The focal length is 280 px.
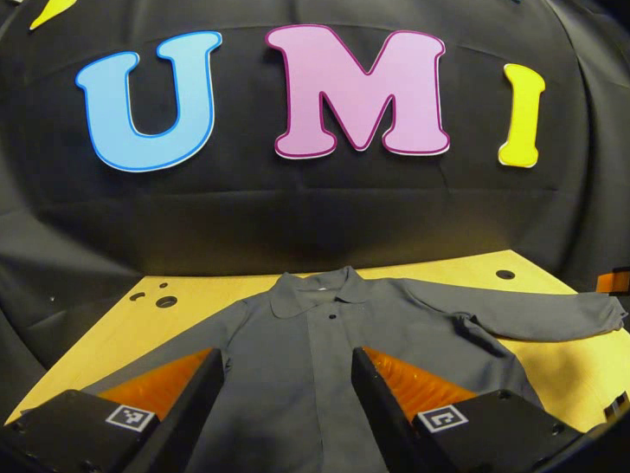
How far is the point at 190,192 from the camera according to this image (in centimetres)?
51.8

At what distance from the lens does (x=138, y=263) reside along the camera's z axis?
0.635m

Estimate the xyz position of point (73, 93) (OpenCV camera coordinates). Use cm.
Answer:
(-51.4, -35.6, 34.7)

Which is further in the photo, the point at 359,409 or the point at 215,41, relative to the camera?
the point at 215,41

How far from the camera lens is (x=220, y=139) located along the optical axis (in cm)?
46.3

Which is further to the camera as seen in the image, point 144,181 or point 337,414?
point 144,181

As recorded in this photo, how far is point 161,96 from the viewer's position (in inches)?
15.74

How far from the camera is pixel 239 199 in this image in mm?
538

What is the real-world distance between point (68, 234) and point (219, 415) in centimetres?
65.8

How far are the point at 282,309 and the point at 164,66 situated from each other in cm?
59.1

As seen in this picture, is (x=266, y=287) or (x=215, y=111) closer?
(x=215, y=111)

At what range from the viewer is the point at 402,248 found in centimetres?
64.4

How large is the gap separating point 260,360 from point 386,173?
446 mm

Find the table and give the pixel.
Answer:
[566,379]

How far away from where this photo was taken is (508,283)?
20.26 inches

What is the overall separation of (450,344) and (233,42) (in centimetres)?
68.7

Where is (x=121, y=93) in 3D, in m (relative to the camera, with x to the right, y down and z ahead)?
(-0.373, -0.320, 0.377)

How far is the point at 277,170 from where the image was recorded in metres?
0.509
